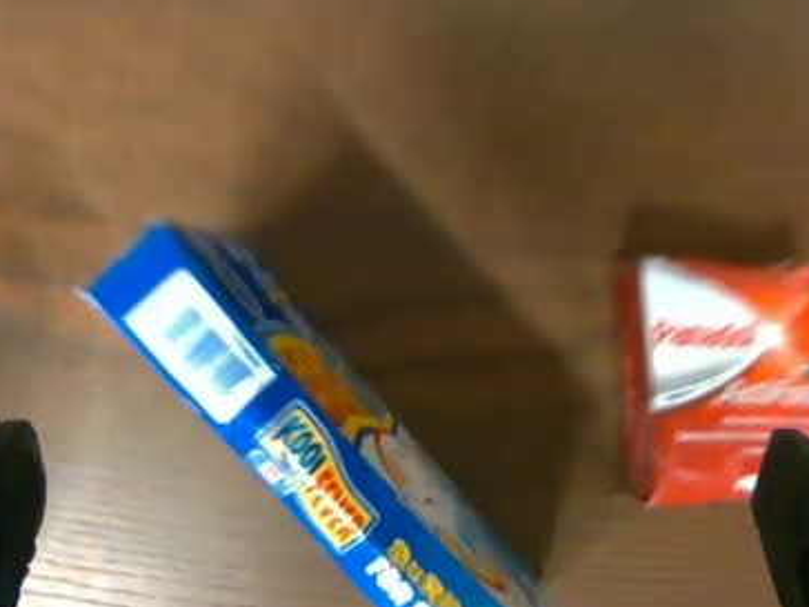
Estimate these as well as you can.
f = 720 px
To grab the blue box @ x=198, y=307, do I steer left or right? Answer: Confirmed: left.
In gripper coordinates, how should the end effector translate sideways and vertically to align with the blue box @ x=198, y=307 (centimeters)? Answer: You'd move 4.9cm to the left and 2.1cm down.
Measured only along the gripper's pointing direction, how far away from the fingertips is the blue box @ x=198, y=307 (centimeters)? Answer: Approximately 7.8cm.
